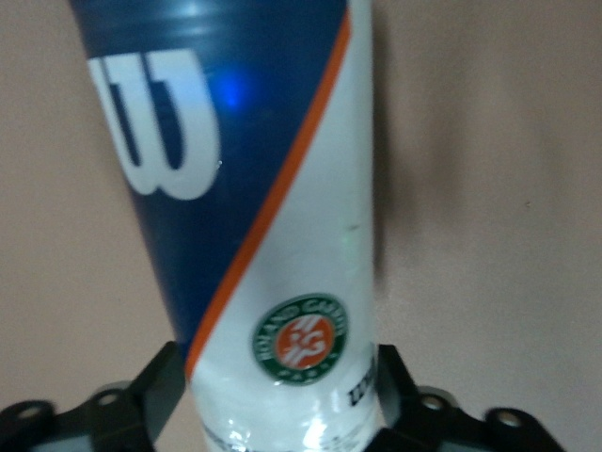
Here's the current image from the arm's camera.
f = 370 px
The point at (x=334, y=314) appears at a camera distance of 0.095 metres.
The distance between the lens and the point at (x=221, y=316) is 0.090 metres.
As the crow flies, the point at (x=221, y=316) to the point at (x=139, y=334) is 0.126 metres.
